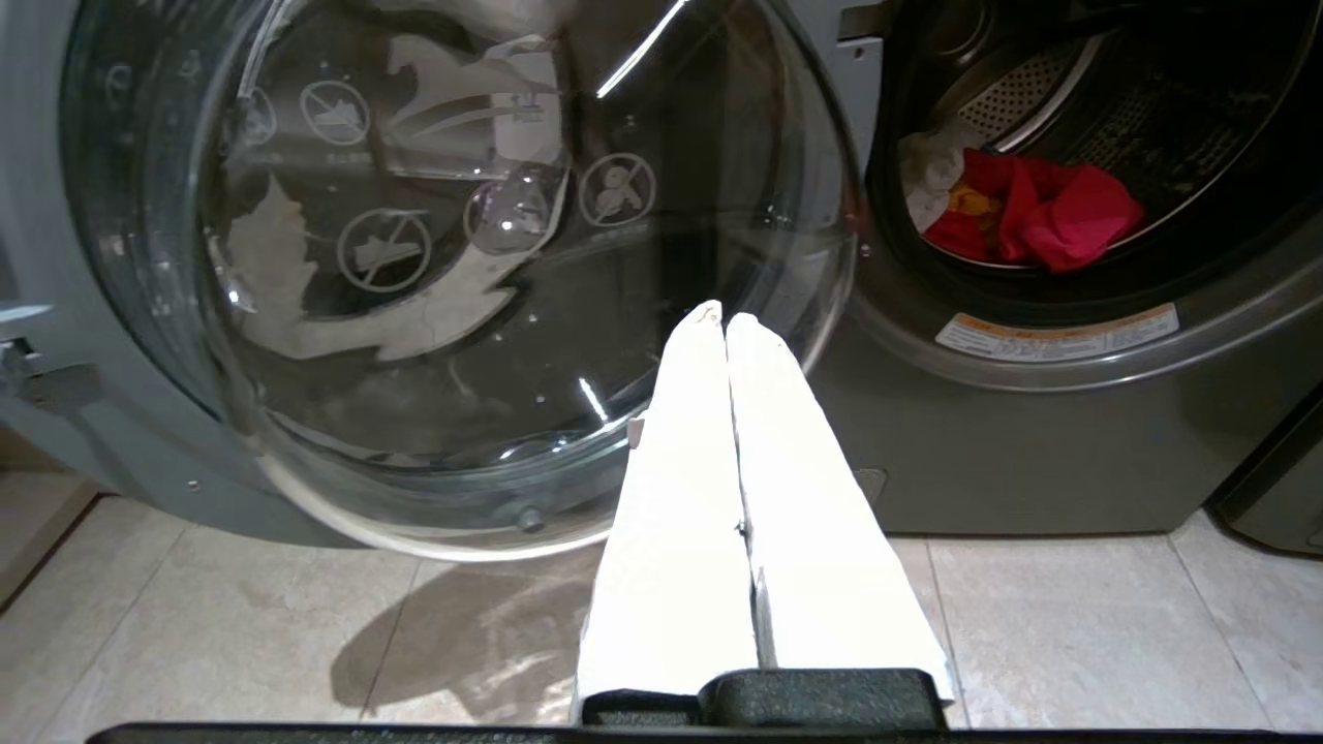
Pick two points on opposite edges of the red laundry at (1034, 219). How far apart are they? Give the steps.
Actual size ≈ 11.2 cm
Edge pixels: (1027, 262), (1044, 160)
Apparent size = √((1044 − 1027)² + (262 − 160)²) = 103 px
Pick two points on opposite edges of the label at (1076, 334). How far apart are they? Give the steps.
Actual size ≈ 24.0 cm
Edge pixels: (935, 340), (1177, 330)
Apparent size = √((1177 − 935)² + (340 − 330)²) = 242 px
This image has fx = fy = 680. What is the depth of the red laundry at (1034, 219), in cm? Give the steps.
Distance = focal length × actual size ÷ apparent size = 680 × 11.2 ÷ 103 = 73.9 cm
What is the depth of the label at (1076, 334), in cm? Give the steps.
Distance = focal length × actual size ÷ apparent size = 680 × 24.0 ÷ 242 = 67.4 cm
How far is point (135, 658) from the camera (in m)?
0.793
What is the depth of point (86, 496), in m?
0.961
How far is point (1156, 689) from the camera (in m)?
0.755
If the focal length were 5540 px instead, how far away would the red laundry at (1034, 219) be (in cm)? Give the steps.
Distance = focal length × actual size ÷ apparent size = 5540 × 11.2 ÷ 103 = 602.4 cm
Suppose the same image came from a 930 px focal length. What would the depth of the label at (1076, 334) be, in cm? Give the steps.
Distance = focal length × actual size ÷ apparent size = 930 × 24.0 ÷ 242 = 92.2 cm
